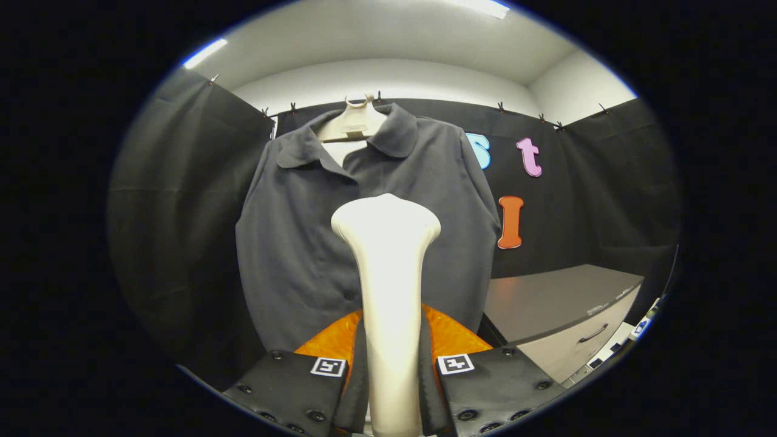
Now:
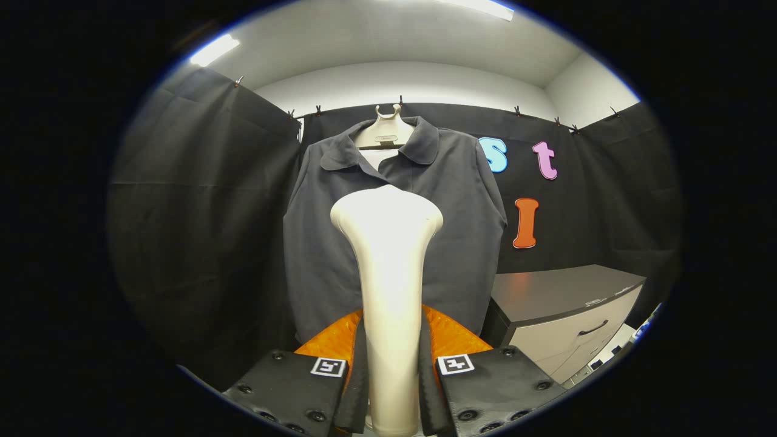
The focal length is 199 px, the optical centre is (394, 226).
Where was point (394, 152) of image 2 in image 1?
[363, 143]
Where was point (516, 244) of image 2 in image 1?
[501, 244]
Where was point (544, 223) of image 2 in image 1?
[529, 221]
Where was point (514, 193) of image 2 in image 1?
[498, 191]
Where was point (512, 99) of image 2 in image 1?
[495, 96]
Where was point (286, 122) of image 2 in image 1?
[259, 120]
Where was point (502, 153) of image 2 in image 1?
[485, 149]
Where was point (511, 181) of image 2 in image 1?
[495, 179]
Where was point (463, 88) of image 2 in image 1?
[444, 84]
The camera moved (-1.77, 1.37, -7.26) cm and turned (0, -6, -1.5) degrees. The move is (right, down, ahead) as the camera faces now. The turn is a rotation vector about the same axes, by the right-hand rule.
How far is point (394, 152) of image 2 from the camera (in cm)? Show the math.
Same point in image 1: (363, 143)
Lens distortion: too large to triangulate
Depth ≈ 39.6 cm
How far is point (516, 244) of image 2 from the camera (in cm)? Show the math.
Same point in image 1: (501, 244)
Lens distortion: too large to triangulate
Depth ≈ 102.3 cm
